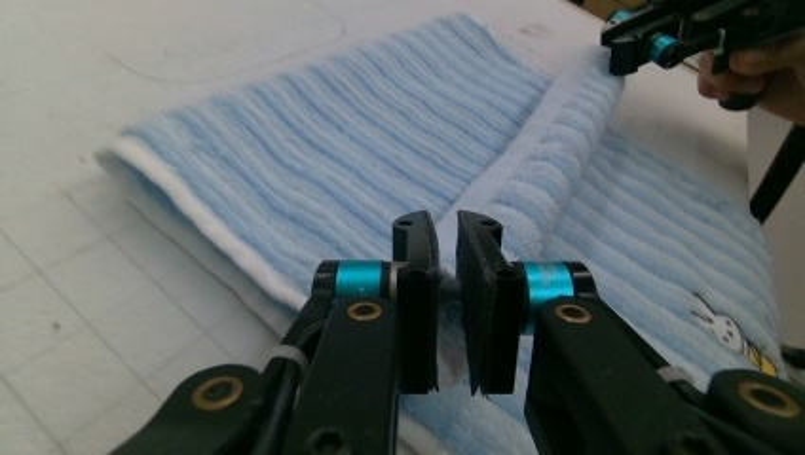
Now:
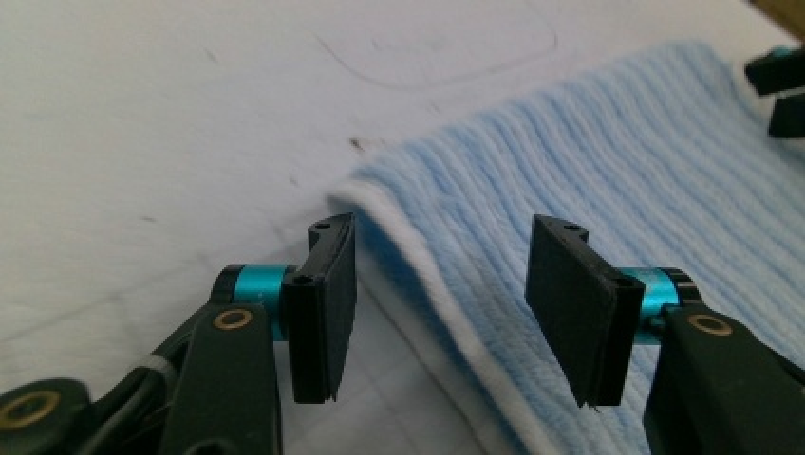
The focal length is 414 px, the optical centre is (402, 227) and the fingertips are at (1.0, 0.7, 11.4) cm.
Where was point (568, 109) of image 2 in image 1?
[330, 73]
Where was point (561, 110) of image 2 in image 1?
[323, 75]
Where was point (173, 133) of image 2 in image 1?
out of view
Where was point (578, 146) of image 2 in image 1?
[341, 99]
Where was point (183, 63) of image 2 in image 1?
out of view
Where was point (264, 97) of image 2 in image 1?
[52, 103]
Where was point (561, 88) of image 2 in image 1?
[324, 59]
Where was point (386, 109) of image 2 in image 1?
[174, 98]
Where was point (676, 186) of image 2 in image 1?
[434, 116]
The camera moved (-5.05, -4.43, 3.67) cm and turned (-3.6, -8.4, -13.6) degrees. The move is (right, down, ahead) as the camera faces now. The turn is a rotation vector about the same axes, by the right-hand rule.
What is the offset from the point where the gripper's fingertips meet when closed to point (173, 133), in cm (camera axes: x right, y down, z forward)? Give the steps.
In image 1: out of view, so can't triangulate
Depth by eye ≈ 11.9 cm
Right of the camera = (x − centre x) × depth ÷ focal length = (173 − 402) × 11.9 ÷ 414 = -6.6 cm
Down from the camera = (y − centre y) × depth ÷ focal length = (133 − 227) × 11.9 ÷ 414 = -2.7 cm
Offset = (right, down, depth) − fingertips = (-6.6, -2.7, 11.9) − (1.0, 0.7, 11.4) = (-7.6, -3.4, 0.5) cm
Between the fingers? no
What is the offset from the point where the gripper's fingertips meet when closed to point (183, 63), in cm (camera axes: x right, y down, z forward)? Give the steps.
In image 1: out of view, so can't triangulate
Depth by eye ≈ 13.3 cm
Right of the camera = (x − centre x) × depth ÷ focal length = (183 − 402) × 13.3 ÷ 414 = -7.0 cm
Down from the camera = (y − centre y) × depth ÷ focal length = (63 − 227) × 13.3 ÷ 414 = -5.3 cm
Offset = (right, down, depth) − fingertips = (-7.0, -5.3, 13.3) − (1.0, 0.7, 11.4) = (-8.0, -6.0, 1.9) cm
Between the fingers? no
